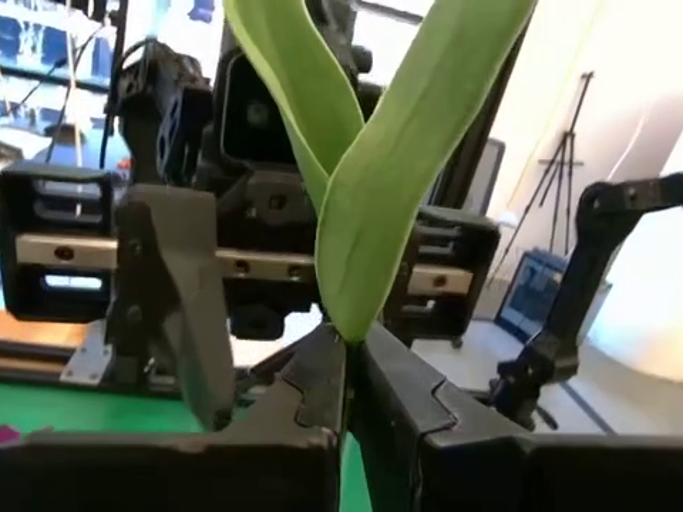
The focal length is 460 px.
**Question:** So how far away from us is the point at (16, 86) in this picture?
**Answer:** It's about 9 feet away.

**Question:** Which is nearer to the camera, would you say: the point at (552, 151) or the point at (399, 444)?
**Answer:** The point at (399, 444) is nearer the lens.

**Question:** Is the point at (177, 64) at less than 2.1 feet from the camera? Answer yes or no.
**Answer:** yes

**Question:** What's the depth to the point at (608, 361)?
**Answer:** The camera is 10 feet from the point at (608, 361).

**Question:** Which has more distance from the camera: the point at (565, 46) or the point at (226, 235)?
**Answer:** The farther one is the point at (565, 46).

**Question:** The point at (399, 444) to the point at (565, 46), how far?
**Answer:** approx 12 feet

